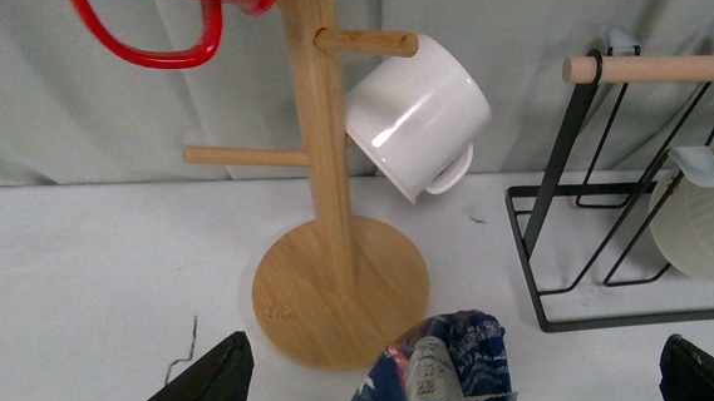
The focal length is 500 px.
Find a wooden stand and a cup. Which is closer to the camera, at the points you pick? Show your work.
Wooden stand: at (341, 285), depth: about 34.0 cm
Cup: at (417, 113), depth: about 25.1 cm
Compare the depths: 25.1 < 34.0
Answer: cup
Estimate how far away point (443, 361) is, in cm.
12.7
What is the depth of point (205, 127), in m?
0.352
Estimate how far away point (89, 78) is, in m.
0.312
